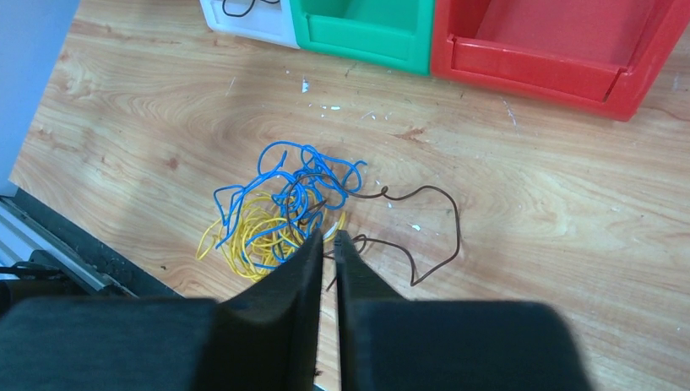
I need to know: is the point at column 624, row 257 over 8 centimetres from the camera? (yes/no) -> yes
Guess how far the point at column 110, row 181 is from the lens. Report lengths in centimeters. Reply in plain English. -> 43.6 centimetres or so.
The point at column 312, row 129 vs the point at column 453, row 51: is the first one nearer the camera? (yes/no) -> no
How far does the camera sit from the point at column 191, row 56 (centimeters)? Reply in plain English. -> The depth is 41.5 centimetres.
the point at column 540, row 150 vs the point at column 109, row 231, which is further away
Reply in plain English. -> The point at column 109, row 231 is the farther one.
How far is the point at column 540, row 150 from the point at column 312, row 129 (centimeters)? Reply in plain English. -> It comes to 17.9 centimetres.
